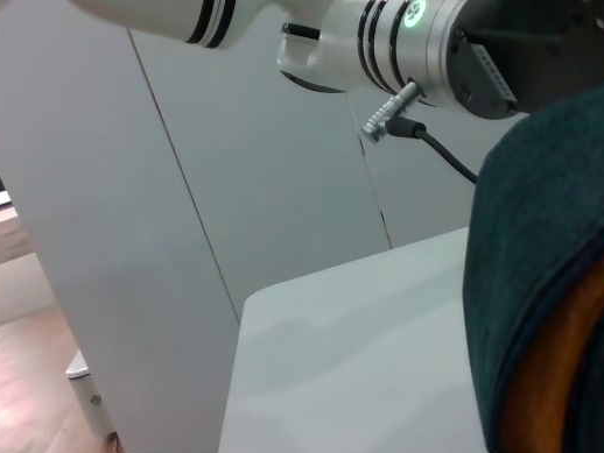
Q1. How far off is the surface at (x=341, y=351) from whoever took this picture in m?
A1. ~0.52 metres

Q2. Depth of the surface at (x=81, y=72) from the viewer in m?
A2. ~1.43 metres

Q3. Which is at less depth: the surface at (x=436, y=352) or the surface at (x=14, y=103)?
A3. the surface at (x=436, y=352)

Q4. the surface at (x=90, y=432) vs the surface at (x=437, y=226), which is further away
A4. the surface at (x=90, y=432)

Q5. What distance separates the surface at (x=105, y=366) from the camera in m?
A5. ~1.66 metres

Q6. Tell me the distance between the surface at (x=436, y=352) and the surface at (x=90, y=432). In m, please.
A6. ~1.88 metres

